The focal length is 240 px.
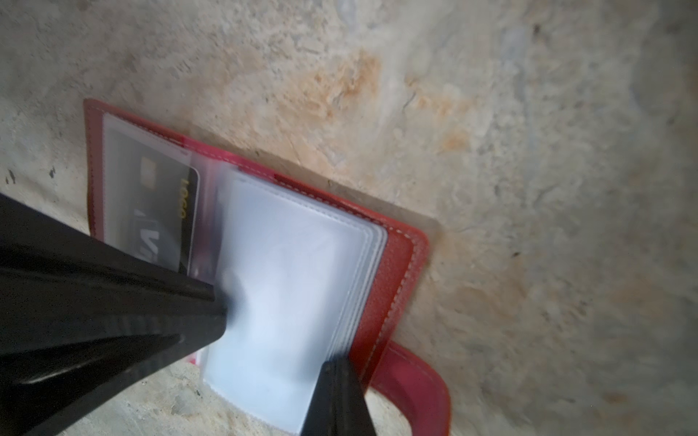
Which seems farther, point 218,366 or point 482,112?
point 218,366

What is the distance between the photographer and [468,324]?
0.267ft

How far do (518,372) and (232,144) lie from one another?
12.8 cm

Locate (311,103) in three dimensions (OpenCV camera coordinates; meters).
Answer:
(-0.009, -0.042, 0.084)

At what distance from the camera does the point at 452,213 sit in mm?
76

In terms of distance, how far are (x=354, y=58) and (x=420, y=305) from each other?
7.9cm

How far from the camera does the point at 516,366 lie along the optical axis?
79 millimetres

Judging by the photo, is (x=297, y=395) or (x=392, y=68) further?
(x=297, y=395)

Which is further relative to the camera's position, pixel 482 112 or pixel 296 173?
pixel 296 173

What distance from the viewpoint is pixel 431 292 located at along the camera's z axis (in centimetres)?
8.3

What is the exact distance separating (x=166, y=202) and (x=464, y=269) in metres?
0.126

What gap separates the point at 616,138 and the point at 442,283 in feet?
0.179

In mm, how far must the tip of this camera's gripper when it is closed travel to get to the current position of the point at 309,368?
13

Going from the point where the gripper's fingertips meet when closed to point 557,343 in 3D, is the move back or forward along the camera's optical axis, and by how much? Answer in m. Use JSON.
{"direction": "back", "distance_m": 0.021}

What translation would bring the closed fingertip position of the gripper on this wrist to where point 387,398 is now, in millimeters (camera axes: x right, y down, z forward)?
(21, 10, 2)

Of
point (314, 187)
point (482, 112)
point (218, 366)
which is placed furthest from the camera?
point (218, 366)

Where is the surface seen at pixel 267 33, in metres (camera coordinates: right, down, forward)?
(-0.024, -0.065, 0.084)

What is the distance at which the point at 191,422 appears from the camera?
0.150m

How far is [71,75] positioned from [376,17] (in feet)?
0.497

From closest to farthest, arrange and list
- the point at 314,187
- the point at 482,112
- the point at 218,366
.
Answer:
the point at 482,112 → the point at 314,187 → the point at 218,366

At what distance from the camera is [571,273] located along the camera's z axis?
0.069 meters

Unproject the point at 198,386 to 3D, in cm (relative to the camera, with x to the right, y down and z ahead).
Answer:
(-7.9, 8.0, 13.9)

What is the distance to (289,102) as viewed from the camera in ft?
0.285

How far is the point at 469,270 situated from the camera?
0.078 m

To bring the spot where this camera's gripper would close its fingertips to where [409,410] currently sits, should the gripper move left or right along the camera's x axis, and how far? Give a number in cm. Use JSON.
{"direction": "right", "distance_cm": 2.9}

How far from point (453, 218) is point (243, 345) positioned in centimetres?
10.1

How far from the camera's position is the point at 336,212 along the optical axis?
0.284 ft
